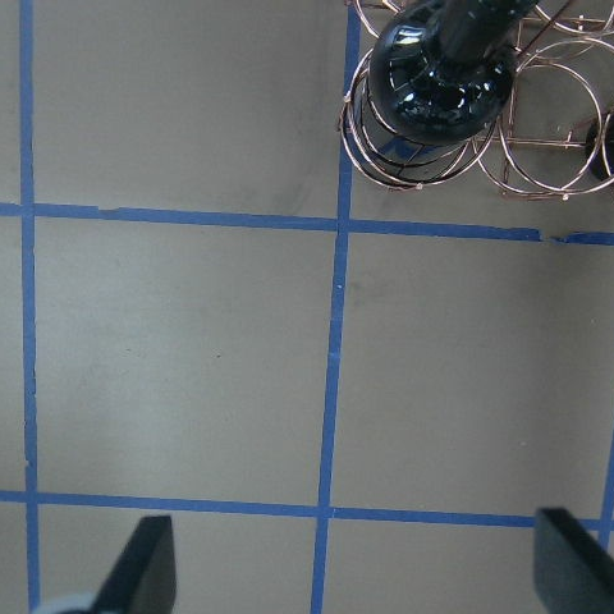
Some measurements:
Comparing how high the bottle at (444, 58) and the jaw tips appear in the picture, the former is higher.
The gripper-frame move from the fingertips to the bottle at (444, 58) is 5 centimetres to the right, 16 centimetres up and 11 centimetres forward.
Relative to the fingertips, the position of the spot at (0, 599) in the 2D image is lower.
